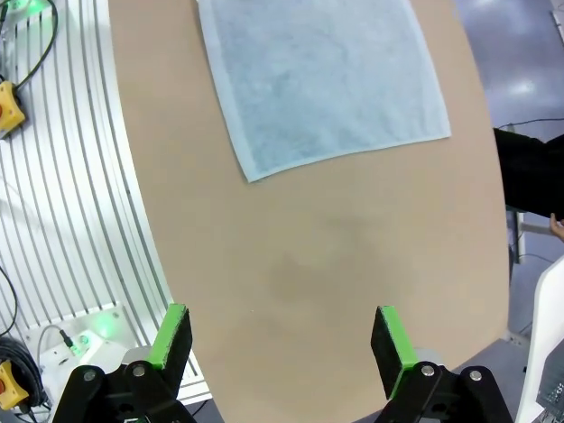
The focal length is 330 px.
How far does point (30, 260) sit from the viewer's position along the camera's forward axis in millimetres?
464

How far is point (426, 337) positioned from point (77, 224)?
634mm

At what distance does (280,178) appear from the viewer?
1.383ft

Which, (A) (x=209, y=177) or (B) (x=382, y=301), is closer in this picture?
(A) (x=209, y=177)

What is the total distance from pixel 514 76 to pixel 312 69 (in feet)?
6.815

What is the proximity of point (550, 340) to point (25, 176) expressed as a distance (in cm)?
130.8

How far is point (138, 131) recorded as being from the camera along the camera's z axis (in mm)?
374

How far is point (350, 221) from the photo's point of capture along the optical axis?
0.449m

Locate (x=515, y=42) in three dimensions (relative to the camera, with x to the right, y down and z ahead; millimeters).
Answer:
(1640, -1203, 1658)

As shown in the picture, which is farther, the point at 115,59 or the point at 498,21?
the point at 498,21

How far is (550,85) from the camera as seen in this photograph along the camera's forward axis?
1774 mm

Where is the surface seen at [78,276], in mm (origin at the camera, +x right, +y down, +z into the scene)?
(-356, 112, 489)

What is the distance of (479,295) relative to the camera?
52.9cm

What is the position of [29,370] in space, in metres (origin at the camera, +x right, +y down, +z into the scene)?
(-0.498, 0.308, 0.447)

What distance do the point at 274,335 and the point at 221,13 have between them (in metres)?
0.452

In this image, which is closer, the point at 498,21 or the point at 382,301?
the point at 382,301

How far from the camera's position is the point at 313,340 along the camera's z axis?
45.0 centimetres

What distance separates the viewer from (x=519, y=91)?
1.670m

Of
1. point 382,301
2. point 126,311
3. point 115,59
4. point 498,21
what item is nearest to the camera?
point 115,59

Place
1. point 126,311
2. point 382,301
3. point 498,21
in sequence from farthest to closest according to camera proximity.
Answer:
point 498,21, point 126,311, point 382,301

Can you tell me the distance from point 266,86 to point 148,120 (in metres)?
0.158

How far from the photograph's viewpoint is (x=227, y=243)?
1.349ft
